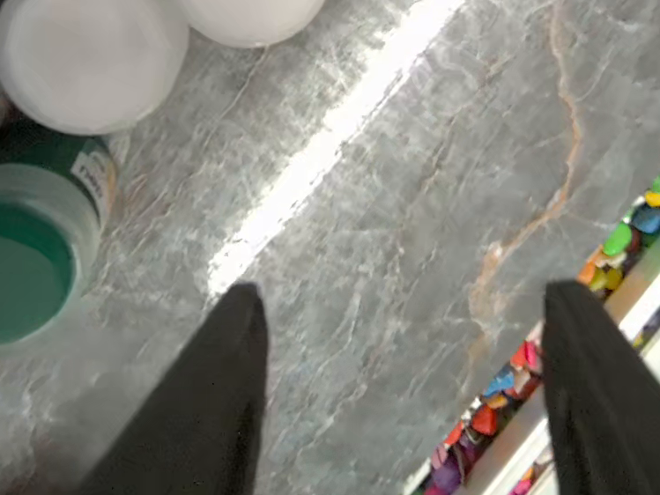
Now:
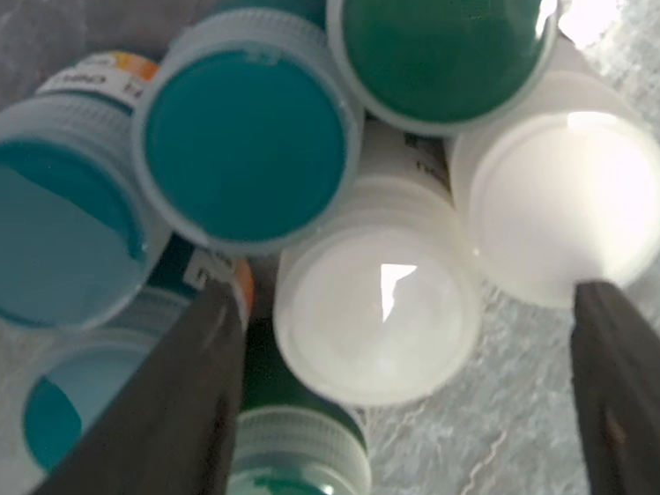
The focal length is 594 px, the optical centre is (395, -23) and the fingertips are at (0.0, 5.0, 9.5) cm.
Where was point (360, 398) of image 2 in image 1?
[74, 126]
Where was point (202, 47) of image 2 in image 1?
out of view
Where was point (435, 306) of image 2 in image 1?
[138, 42]
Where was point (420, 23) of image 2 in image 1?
out of view
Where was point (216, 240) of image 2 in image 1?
out of view
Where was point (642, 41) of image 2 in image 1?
out of view
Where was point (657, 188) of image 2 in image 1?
out of view
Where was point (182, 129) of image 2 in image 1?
out of view
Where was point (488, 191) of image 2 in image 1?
out of view
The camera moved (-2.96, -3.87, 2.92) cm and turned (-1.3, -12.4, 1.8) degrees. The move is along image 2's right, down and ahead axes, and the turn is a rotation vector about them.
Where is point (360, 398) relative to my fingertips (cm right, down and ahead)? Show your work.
Match in image 1: (74, 126)
Lens distortion: small
Without the rotation = (74, 126) rotated by (1.3, 12.4, -1.8) degrees = (230, 107)
Shift in y = 107 - 398 = -291 px
Pixels from centre = 107 - (-23) = 130 px
Depth = (focal length * move down - pixels from centre * move ahead) / shift = (594 * (-3.87) - 130 * 2.92) / (-291) = (-2298.78 - 379.6) / (-291) = -2678.38 / (-291) = 9.2 cm
Right of the camera: about -0.5 cm
Down from the camera: about 6.1 cm
Offset = (right, down, depth) - fingertips = (-0.5, 6.1, 9.2) - (0.0, 5.0, 9.5) = (-0.5, 1.1, -0.3) cm
Between the fingers? yes
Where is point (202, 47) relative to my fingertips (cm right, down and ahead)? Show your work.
Match in image 1: out of view, so can't triangulate
Depth by eye: about 8.3 cm
Right of the camera = (x - centre x) * depth / focal length = (202 - 395) * 8.3 / 594 = -2.7 cm
Down from the camera = (y - centre y) * depth / focal length = (47 - (-23)) * 8.3 / 594 = 1.0 cm
Offset = (right, down, depth) - fingertips = (-2.7, 1.0, 8.3) - (0.0, 5.0, 9.5) = (-2.7, -4.0, -1.2) cm
Between the fingers? no
